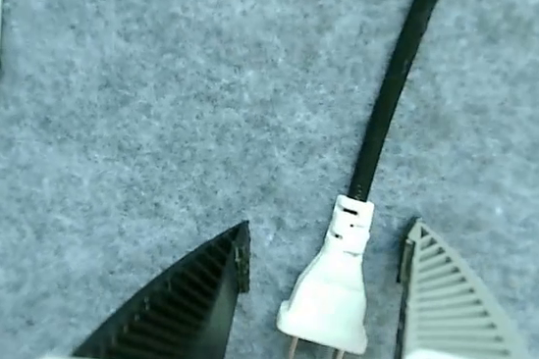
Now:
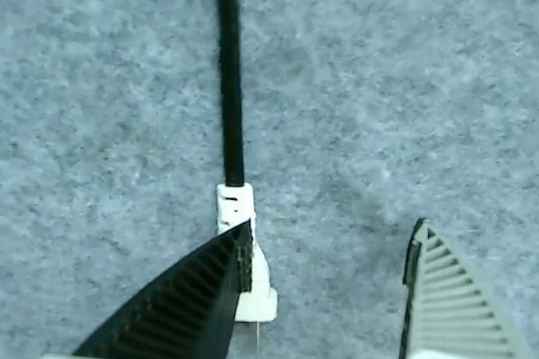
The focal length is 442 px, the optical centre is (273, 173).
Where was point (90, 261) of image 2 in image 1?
hidden
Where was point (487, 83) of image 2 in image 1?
out of view
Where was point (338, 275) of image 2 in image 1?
hidden
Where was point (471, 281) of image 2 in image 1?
on the gripper
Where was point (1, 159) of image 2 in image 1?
[148, 220]
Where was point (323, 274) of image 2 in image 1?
hidden
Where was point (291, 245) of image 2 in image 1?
hidden
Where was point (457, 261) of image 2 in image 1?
on the gripper
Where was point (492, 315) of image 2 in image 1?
on the gripper
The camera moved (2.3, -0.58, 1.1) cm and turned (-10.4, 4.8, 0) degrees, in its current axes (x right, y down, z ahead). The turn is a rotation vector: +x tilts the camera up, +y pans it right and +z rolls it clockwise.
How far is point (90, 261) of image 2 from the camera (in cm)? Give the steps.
In image 1: hidden, so can't triangulate
Depth by eye ≈ 12.7 cm
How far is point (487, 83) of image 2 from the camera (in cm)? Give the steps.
In image 1: out of view, so can't triangulate
Depth by eye ≈ 10.5 cm
